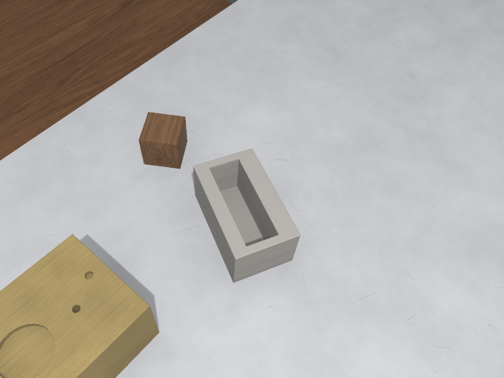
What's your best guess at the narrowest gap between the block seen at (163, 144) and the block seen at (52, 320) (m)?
0.116 meters
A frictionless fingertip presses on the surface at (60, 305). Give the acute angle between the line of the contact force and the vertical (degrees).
0°
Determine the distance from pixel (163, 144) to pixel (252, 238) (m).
0.119 meters
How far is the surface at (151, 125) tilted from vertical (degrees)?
90°
